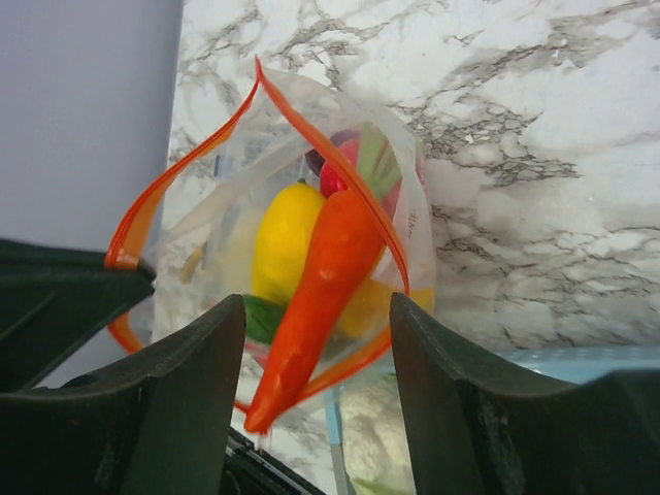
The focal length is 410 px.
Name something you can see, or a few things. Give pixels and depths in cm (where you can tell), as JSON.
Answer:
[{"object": "zipper", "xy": [310, 133]}, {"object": "orange carrot", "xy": [327, 274], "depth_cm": 21.6}]

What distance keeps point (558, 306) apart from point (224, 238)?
1.225ft

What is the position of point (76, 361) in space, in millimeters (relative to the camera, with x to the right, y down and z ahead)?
(-405, 177, 634)

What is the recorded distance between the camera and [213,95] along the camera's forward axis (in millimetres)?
551

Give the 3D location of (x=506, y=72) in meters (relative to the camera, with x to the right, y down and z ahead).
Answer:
(0.142, -0.145, 0.328)

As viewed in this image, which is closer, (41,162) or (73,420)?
(73,420)

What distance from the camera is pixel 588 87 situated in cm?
29.5

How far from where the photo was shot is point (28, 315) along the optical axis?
0.518 feet

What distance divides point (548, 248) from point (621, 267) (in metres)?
0.049

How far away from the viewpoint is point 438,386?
79 mm

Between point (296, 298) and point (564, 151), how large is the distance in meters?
0.237

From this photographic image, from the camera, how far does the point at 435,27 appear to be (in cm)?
36.3

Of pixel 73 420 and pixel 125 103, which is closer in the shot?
pixel 73 420

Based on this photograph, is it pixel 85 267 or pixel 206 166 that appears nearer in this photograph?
pixel 85 267

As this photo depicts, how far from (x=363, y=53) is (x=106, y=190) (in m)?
0.439

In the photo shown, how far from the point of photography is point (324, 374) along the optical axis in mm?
216

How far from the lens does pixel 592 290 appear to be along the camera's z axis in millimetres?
297

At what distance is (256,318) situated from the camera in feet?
0.817
